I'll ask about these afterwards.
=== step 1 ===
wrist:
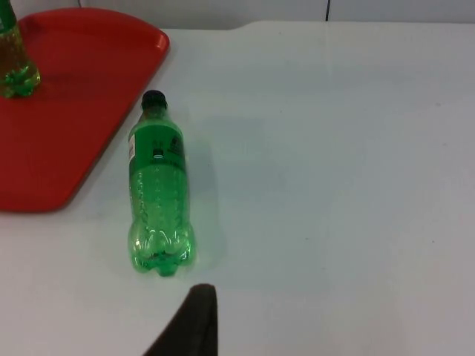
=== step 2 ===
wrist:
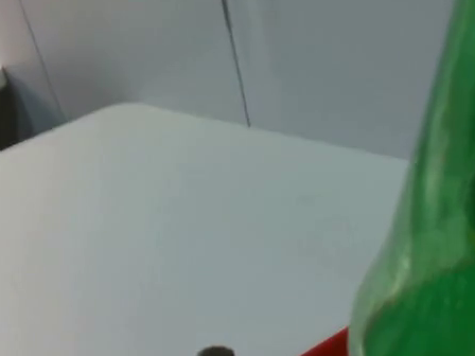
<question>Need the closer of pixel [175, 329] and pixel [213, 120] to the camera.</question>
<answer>Pixel [175, 329]</answer>
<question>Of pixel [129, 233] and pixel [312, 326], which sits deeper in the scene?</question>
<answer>Pixel [129, 233]</answer>
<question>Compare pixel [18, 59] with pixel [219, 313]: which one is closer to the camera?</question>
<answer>Pixel [219, 313]</answer>
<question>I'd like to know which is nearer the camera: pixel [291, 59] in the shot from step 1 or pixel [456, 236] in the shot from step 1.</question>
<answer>Pixel [456, 236] in the shot from step 1</answer>
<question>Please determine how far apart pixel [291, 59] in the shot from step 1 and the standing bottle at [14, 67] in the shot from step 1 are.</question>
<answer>37.2 cm</answer>
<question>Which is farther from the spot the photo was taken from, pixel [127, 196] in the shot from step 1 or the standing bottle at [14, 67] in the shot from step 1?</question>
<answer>The standing bottle at [14, 67] in the shot from step 1</answer>
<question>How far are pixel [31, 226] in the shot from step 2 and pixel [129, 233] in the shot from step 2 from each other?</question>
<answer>9.5 cm</answer>
